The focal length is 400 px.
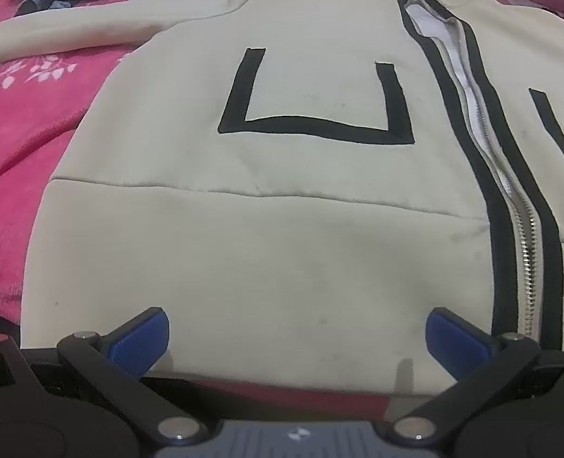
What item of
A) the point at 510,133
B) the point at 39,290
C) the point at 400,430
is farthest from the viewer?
the point at 510,133

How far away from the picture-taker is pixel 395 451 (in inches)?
2.15

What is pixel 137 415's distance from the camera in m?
0.063

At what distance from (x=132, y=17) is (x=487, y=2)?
0.430 metres

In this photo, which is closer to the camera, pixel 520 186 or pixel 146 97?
pixel 520 186

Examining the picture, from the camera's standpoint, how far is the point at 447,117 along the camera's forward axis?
10.28 inches

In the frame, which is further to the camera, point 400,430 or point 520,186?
point 520,186

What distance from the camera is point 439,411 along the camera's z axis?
2.51 inches

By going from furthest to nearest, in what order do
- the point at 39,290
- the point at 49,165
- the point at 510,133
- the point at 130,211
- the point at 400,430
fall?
the point at 510,133 > the point at 49,165 > the point at 130,211 > the point at 39,290 > the point at 400,430

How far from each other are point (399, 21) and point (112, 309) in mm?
395

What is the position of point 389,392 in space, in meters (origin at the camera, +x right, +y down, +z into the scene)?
(0.046, 0.071, 0.159)

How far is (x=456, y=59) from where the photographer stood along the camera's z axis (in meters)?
0.330

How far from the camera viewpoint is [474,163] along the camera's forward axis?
22.7 cm

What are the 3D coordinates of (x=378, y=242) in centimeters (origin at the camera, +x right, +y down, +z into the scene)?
(4.7, 0.6, 19.1)

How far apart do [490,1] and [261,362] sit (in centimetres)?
51.3

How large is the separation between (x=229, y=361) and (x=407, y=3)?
45.6 cm

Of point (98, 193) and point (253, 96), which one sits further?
point (253, 96)

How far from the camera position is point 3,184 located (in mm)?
205

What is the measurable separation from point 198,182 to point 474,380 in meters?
0.167

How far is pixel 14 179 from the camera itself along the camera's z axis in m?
0.208

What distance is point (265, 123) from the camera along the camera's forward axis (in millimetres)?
242

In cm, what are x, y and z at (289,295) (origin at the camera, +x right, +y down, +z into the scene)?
(0.3, 3.0, 17.9)
